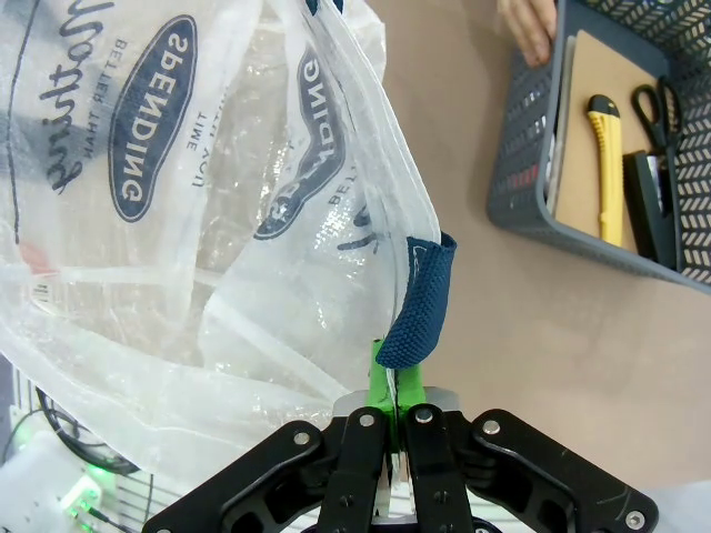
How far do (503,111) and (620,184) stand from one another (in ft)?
0.47

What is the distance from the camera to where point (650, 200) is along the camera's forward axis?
332 millimetres

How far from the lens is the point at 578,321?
35.9cm

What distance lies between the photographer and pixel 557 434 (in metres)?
0.37

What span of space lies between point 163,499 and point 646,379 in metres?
0.69

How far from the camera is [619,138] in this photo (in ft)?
1.10

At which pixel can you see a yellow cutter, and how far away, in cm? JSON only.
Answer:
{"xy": [606, 167], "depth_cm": 33.9}

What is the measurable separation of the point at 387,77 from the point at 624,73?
0.28 metres

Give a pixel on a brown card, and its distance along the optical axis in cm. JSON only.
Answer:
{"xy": [583, 122], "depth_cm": 34.5}

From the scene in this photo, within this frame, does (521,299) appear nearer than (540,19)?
No

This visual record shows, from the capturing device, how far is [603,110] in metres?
0.33

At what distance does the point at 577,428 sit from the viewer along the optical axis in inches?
14.45

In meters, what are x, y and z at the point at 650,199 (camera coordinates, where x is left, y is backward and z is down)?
(-0.305, -0.332, -0.078)

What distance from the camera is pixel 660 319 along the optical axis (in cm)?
36.3

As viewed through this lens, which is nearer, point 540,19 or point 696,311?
point 540,19

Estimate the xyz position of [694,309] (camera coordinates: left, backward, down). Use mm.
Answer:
(-415, -365, 43)

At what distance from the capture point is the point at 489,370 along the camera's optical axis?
0.36m

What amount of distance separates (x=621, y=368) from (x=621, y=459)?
0.12 m

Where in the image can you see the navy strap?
(417, 300)
